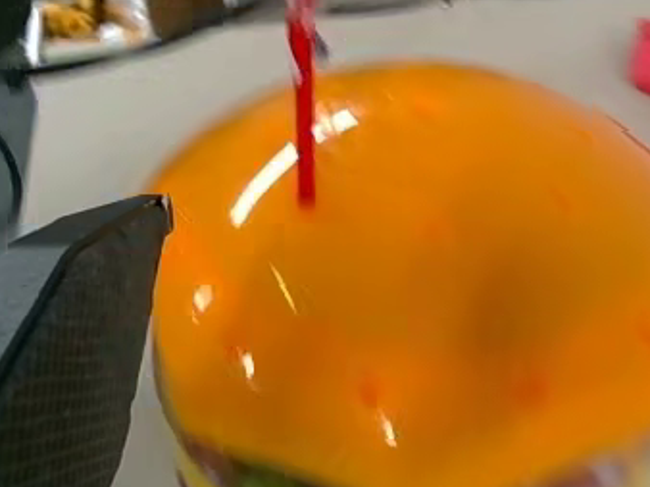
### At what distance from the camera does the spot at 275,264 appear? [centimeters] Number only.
14.9

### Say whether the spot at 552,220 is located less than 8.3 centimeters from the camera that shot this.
nope

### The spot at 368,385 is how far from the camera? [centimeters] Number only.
13.8

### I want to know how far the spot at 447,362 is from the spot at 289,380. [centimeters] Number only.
2.9

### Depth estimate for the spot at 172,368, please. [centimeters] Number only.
15.7

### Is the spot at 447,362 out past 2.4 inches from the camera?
yep

